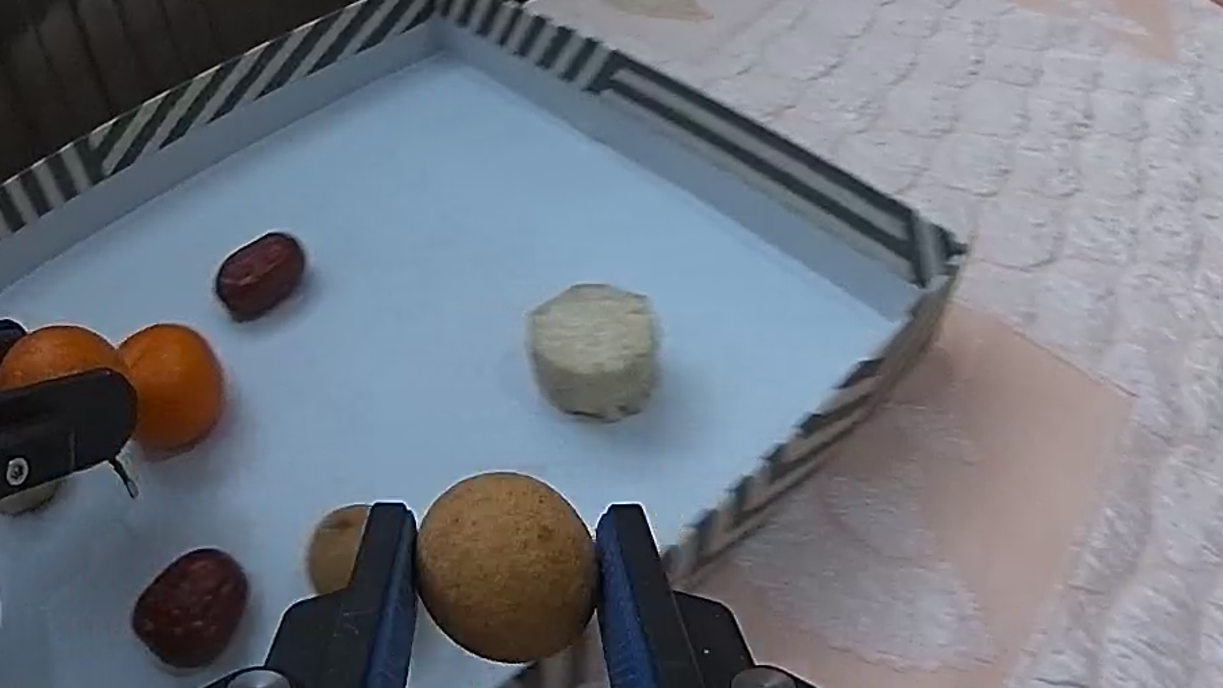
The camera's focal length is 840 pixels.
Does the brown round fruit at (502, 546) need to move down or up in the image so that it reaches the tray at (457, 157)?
Up.
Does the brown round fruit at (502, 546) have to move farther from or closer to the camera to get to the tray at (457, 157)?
Farther.
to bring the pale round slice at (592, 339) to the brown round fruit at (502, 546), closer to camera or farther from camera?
Closer.
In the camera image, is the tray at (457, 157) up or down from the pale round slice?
Up.
